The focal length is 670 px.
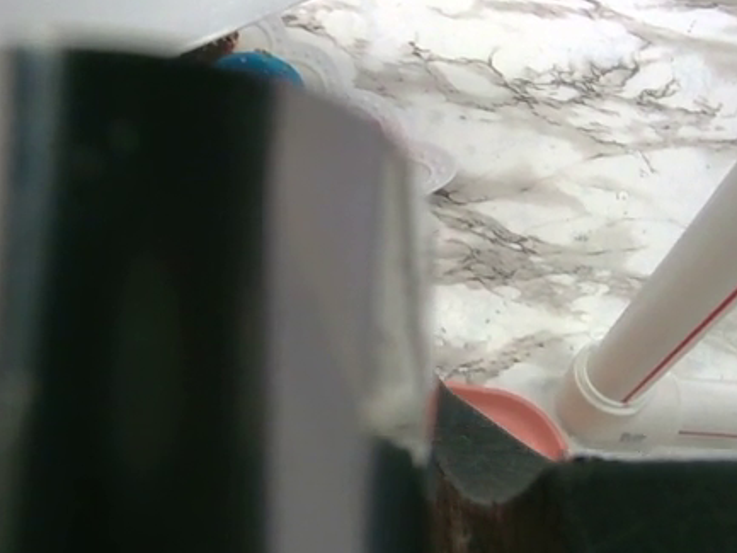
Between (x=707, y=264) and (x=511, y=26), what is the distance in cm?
31.4

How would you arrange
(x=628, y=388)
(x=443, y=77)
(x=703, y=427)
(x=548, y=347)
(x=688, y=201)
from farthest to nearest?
(x=443, y=77)
(x=688, y=201)
(x=548, y=347)
(x=703, y=427)
(x=628, y=388)

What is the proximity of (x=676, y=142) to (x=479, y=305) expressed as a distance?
169mm

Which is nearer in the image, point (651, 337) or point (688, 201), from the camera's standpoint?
point (651, 337)

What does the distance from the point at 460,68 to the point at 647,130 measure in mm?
122

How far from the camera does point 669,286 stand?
20.4 centimetres

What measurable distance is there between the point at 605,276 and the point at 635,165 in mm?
81

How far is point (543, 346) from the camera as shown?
0.335 meters

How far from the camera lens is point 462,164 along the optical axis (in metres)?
0.392

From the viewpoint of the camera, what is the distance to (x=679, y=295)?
0.661 feet

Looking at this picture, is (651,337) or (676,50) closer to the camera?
(651,337)

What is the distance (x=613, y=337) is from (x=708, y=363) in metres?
0.114

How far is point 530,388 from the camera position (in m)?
0.324

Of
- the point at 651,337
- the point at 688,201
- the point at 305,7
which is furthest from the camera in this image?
the point at 305,7

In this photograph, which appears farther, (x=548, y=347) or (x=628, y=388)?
(x=548, y=347)

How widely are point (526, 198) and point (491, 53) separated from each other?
118 millimetres

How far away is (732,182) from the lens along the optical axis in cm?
17.0

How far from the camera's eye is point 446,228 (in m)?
0.370

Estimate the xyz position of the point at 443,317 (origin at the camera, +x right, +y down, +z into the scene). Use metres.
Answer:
(0.038, 0.021, 0.343)

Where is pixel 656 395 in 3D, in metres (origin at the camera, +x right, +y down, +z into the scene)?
(0.122, 0.051, 0.287)

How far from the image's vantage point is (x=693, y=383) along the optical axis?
299 millimetres

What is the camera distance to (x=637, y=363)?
24.2cm

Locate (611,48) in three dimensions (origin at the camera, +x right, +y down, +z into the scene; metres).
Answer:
(0.161, -0.151, 0.442)
